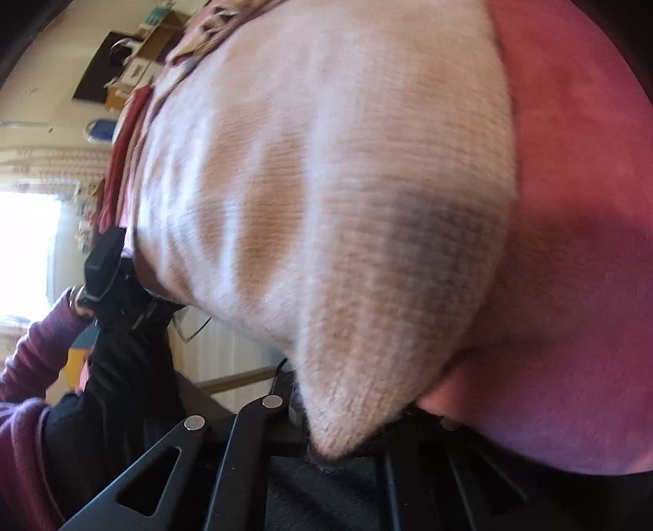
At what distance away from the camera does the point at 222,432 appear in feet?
0.22

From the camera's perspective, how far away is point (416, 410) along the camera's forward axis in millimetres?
69

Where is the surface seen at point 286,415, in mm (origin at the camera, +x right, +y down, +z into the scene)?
(-12, 45, 77)

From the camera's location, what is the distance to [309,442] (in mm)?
67

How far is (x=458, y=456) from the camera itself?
0.166ft

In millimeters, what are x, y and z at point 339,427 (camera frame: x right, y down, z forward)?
(5, 41, 64)

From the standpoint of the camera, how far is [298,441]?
0.215 feet

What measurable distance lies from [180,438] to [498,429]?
9.7cm

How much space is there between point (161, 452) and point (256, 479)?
0.03 m

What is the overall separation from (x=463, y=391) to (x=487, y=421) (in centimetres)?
1.3

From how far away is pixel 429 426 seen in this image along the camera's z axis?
6.4 centimetres

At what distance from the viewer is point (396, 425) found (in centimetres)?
6.6

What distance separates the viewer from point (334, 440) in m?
0.06

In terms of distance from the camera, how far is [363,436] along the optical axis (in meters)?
0.06

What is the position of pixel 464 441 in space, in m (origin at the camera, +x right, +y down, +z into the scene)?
(0.043, 0.048, 0.056)

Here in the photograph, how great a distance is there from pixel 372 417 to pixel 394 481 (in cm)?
2.0
